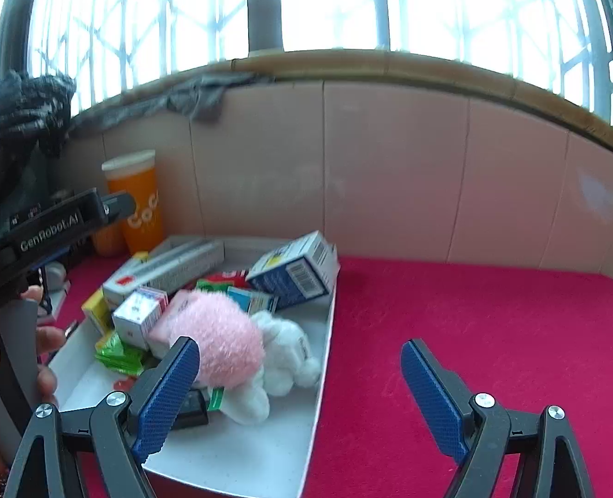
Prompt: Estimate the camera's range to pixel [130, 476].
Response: 1.5 inches

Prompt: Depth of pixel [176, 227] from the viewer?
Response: 17.8 inches

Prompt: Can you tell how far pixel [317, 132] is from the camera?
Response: 14.0 inches

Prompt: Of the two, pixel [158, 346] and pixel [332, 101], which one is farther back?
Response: pixel [332, 101]

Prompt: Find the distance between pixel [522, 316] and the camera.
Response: 11.2 inches

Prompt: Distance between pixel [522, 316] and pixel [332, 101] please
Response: 14.6 inches

